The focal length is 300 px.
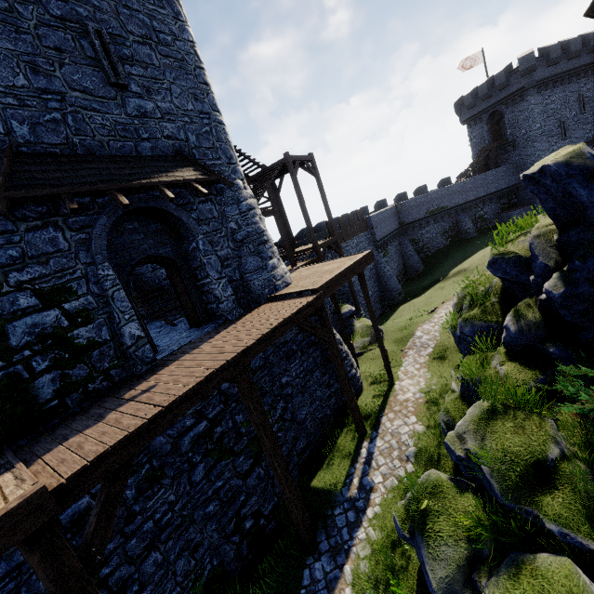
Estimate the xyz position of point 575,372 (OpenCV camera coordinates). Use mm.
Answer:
(5057, 1363, 5406)

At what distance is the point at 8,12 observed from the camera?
265 inches

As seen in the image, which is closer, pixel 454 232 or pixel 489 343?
pixel 489 343

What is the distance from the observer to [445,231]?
37264mm

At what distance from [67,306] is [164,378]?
9.19 ft

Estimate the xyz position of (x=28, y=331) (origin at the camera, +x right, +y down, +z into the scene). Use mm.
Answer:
(-5680, 724, 6281)

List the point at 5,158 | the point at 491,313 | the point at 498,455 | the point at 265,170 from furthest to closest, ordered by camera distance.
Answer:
the point at 265,170 → the point at 491,313 → the point at 5,158 → the point at 498,455

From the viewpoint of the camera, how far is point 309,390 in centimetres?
1176

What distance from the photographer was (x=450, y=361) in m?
13.5

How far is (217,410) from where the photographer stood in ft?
29.1

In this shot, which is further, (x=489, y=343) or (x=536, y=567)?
(x=489, y=343)

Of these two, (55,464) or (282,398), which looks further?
(282,398)

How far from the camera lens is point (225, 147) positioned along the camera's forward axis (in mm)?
11304

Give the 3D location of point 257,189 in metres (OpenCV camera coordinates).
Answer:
(-2.40, -6.48, 17.83)

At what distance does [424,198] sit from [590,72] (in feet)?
72.0

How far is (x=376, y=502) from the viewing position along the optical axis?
338 inches

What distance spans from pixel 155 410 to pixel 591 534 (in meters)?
7.08

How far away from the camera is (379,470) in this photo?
9.45 meters

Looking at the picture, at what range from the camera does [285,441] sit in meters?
10.4

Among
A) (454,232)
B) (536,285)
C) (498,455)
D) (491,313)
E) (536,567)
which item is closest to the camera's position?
(536,567)

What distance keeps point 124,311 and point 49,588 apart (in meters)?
5.16

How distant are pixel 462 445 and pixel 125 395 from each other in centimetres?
750

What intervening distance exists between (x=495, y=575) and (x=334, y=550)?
4374 millimetres
